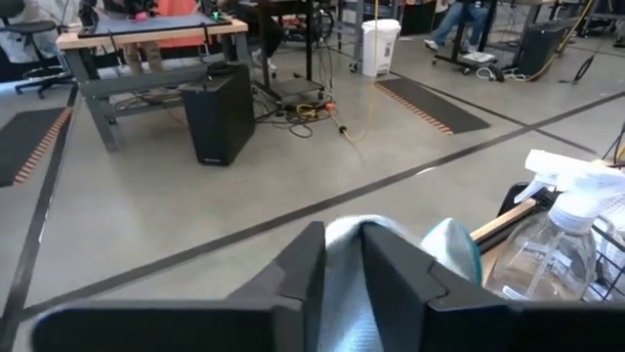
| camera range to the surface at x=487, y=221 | 180 cm |
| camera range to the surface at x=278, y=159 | 236 cm |
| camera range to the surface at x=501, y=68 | 376 cm |
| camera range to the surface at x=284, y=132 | 270 cm |
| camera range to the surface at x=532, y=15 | 376 cm |
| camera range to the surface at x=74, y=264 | 157 cm |
